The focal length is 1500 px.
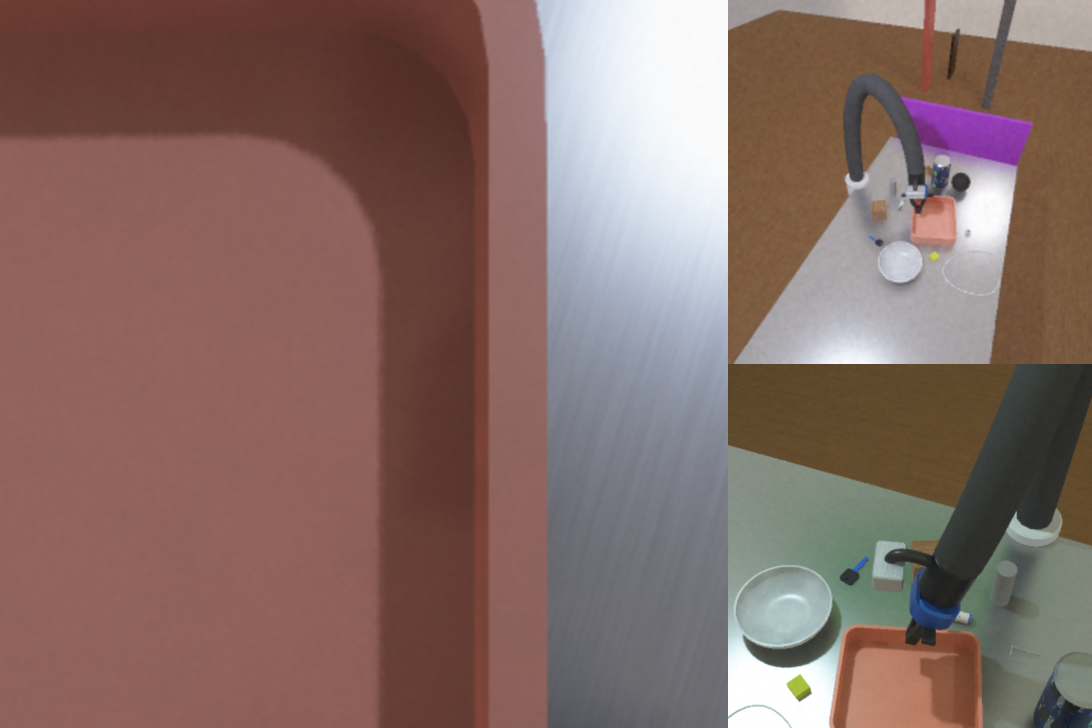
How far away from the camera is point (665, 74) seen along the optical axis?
0.553ft

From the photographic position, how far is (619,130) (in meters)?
0.168

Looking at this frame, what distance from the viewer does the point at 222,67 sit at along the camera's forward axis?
0.549ft

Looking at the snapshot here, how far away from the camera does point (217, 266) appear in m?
0.165

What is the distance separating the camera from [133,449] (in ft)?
0.534

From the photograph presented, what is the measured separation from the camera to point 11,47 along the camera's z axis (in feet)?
0.553

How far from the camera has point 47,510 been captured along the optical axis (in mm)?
162

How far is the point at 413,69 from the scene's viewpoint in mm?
166

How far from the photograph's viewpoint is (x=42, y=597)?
0.161m
